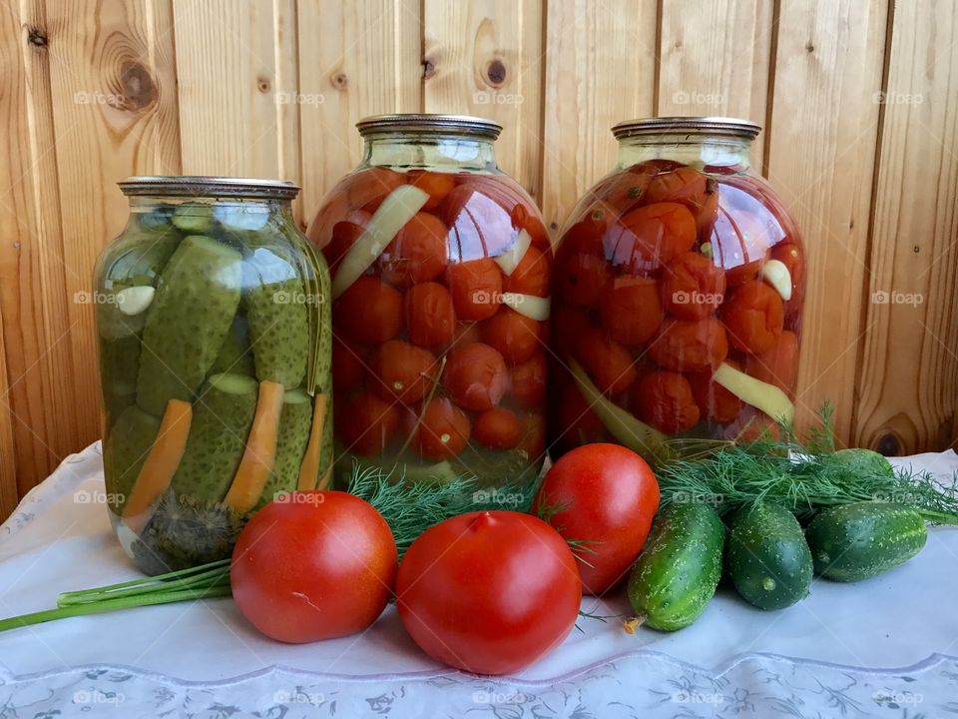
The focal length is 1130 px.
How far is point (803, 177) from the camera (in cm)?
89.6
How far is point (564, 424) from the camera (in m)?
0.791
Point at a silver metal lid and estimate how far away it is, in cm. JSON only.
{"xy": [209, 187], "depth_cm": 61.4}
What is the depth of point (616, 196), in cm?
75.3
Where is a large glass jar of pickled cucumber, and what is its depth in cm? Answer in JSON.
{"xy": [209, 362], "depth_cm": 62.0}
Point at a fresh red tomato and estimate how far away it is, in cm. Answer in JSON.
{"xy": [488, 591], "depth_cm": 55.1}
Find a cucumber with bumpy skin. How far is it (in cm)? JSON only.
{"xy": [187, 321], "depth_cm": 61.3}
